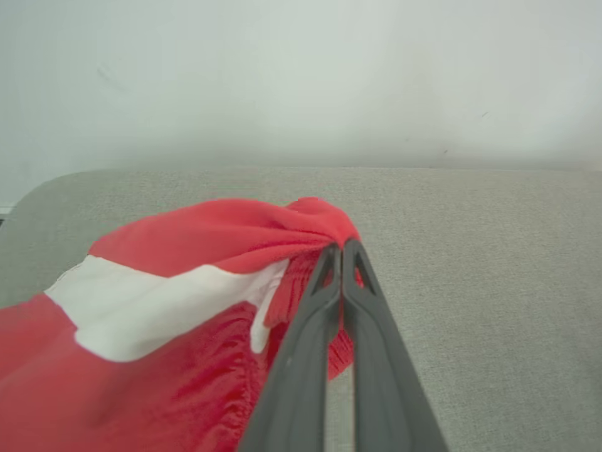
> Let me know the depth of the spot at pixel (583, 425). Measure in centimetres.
23.6 cm.
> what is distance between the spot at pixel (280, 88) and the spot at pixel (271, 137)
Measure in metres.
0.094 m.
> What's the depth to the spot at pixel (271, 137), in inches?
20.1 in.
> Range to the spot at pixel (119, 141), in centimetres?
50.8 cm.
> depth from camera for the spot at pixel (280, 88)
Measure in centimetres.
43.4 cm.
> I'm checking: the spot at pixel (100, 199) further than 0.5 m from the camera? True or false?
False.
